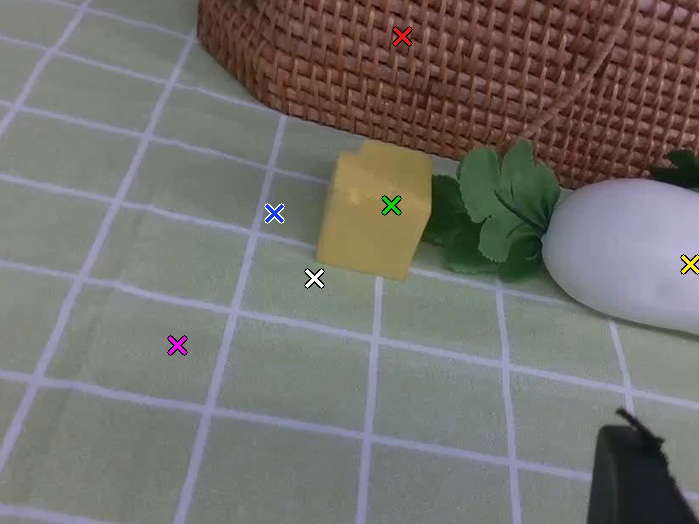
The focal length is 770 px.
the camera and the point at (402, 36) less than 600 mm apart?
yes

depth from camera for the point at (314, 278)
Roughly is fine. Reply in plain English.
The camera is 267 mm from the point at (314, 278).

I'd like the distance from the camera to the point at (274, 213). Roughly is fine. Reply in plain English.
About 287 mm from the camera.

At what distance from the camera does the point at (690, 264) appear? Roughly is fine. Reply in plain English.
Somewhere near 261 mm.

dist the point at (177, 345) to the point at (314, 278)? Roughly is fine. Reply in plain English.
56 mm

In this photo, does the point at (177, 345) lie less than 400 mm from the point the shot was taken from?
yes

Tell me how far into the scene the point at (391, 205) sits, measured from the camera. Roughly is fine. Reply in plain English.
That's 253 mm.

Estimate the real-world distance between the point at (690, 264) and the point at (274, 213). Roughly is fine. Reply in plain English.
That's roughly 151 mm.

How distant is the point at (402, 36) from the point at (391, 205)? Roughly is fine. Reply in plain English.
Approximately 80 mm.

